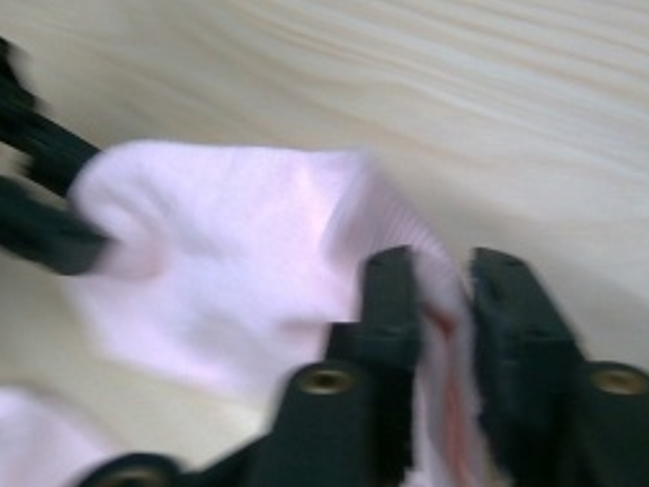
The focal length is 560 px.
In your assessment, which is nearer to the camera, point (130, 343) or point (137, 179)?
point (137, 179)

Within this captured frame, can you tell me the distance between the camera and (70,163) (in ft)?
0.66

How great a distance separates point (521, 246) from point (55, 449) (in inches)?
6.70

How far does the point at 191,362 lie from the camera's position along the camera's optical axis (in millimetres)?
185

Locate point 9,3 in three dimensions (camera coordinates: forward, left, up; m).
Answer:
(0.382, 0.196, 0.151)

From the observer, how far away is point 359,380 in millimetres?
70

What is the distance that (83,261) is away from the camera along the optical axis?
19.1 cm

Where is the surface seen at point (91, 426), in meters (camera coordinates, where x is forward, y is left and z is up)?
(0.201, 0.079, -0.063)

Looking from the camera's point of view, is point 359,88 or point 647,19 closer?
point 647,19

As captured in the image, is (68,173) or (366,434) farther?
(68,173)

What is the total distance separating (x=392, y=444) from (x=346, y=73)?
0.16 meters

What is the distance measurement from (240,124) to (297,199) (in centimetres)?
10.9

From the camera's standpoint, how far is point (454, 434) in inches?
3.92

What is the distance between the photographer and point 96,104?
287mm

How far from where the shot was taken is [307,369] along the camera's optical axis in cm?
7.4

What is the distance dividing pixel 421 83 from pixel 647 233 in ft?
0.30

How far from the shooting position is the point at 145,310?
19.6 centimetres
